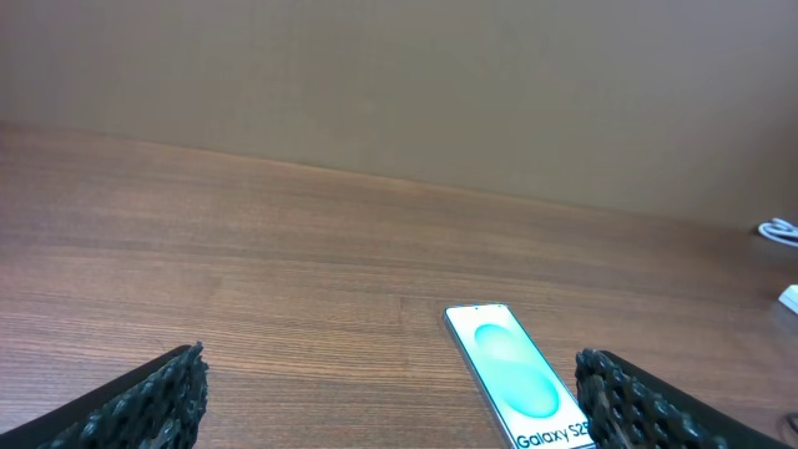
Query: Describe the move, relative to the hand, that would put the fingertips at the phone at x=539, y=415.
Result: 0.102 meters right, then 0.181 meters down, then 0.131 meters forward.
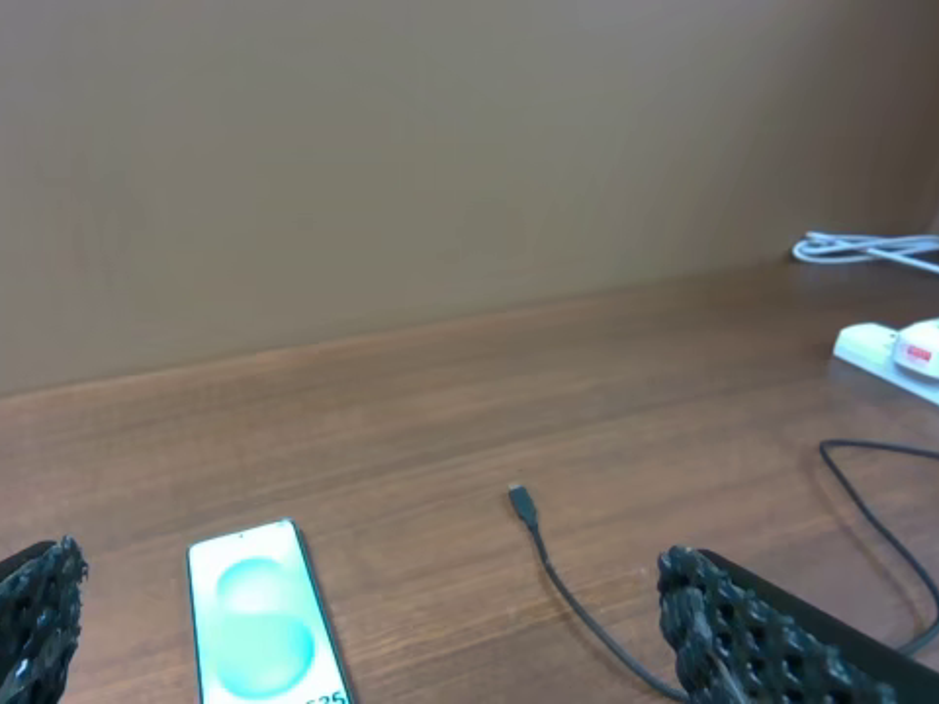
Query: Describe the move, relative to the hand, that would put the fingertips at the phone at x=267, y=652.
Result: 0.060 meters left, then 0.211 meters down, then 0.155 meters forward.
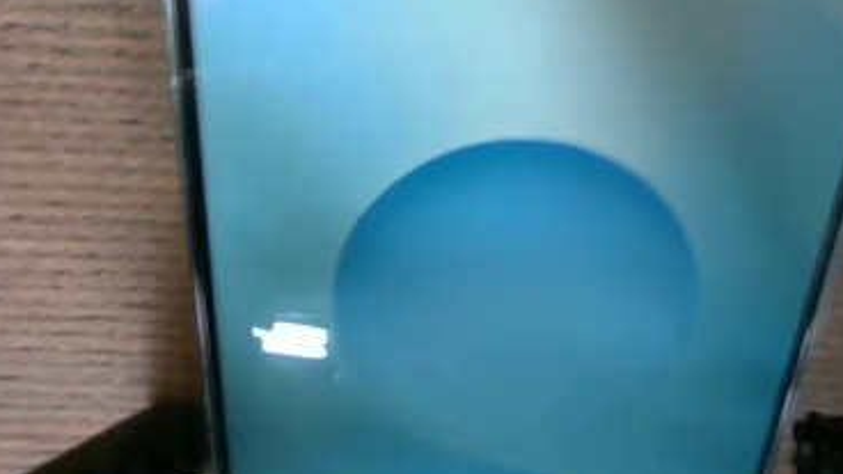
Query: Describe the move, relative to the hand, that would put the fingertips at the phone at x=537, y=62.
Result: 0.004 meters right, then 0.050 meters up, then 0.002 meters forward.
